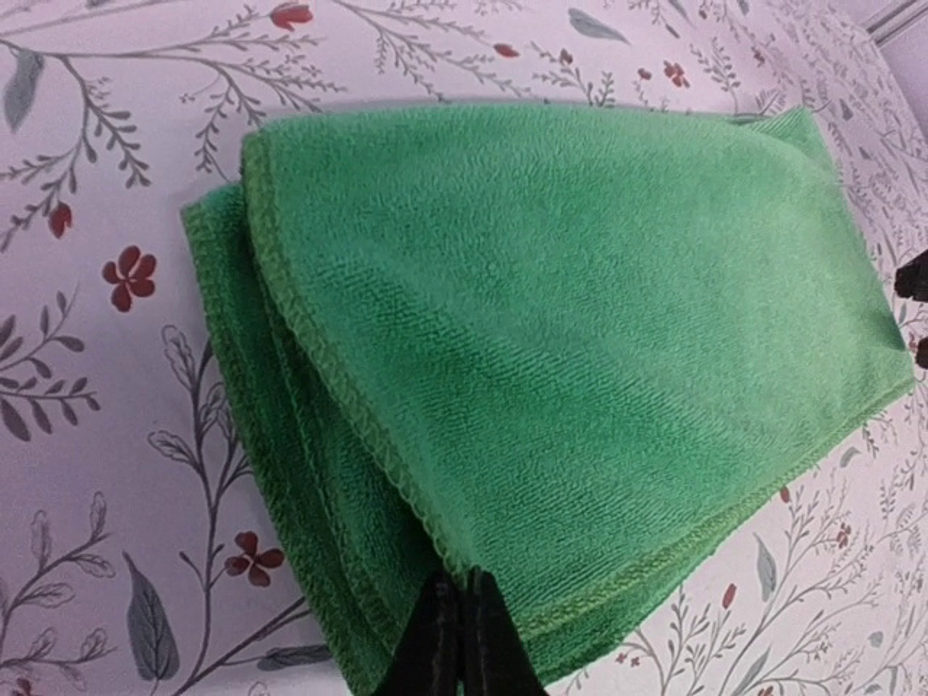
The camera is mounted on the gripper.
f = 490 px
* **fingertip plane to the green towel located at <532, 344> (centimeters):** 5
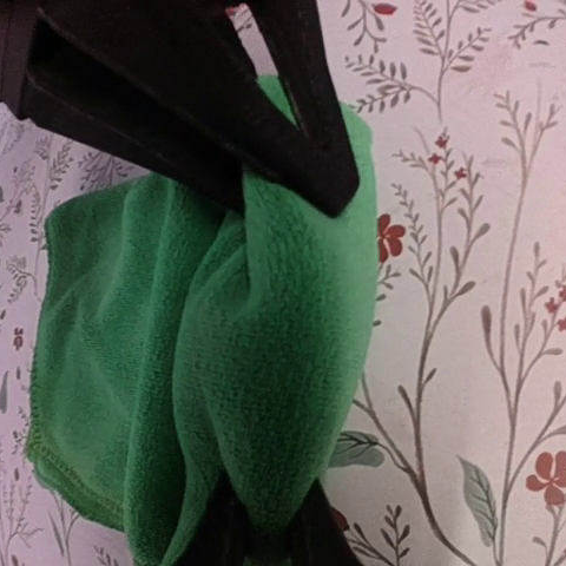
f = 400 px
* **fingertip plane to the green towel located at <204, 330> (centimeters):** 1
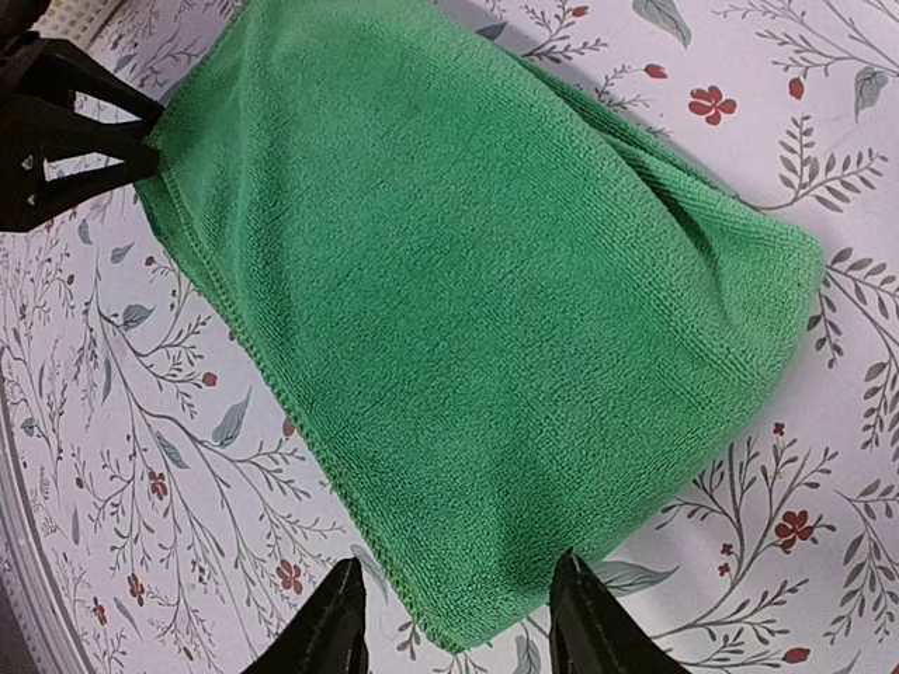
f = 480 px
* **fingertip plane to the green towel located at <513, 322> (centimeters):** 6
